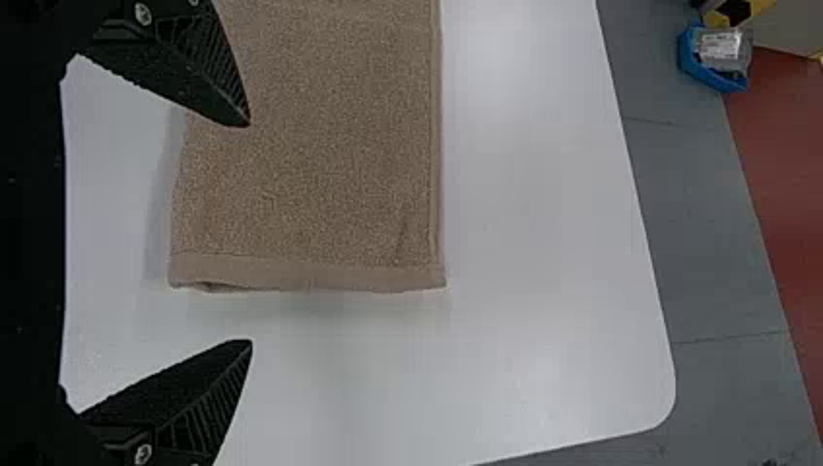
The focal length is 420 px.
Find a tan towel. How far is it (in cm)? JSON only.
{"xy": [311, 164], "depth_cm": 27.7}
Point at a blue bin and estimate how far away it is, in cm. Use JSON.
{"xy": [691, 61], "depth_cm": 172.7}
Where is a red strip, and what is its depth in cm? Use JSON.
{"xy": [775, 195], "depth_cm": 178.0}
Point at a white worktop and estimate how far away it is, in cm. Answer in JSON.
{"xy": [544, 290], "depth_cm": 31.9}
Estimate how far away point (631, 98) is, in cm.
162.0
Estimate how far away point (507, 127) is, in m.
0.346
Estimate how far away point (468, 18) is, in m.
0.362
